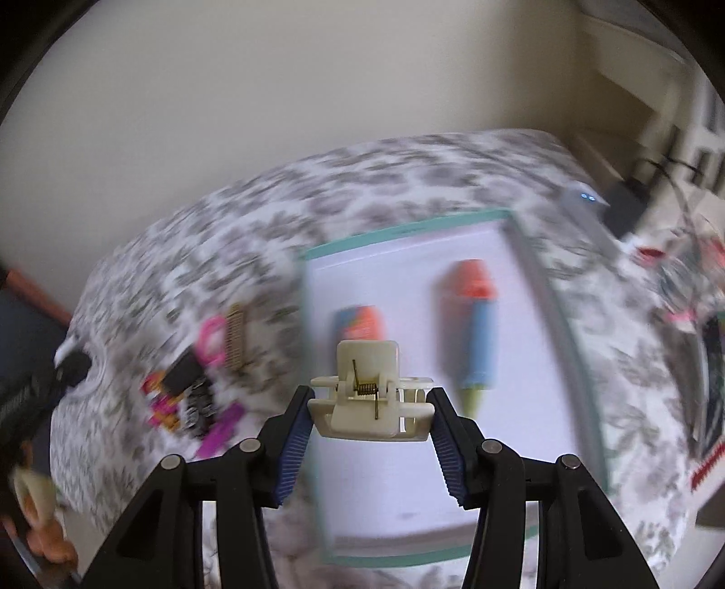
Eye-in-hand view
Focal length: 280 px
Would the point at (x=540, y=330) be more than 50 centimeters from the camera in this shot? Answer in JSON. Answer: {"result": false}
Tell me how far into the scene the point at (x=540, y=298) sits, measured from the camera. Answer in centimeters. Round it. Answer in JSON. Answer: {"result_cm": 23}
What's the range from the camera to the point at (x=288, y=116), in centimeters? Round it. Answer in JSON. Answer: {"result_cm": 37}
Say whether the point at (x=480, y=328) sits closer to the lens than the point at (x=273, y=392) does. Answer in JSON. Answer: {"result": true}
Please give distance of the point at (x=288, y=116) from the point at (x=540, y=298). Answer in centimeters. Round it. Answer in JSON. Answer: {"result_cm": 46}
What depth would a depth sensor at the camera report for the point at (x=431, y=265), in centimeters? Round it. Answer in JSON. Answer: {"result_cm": 27}
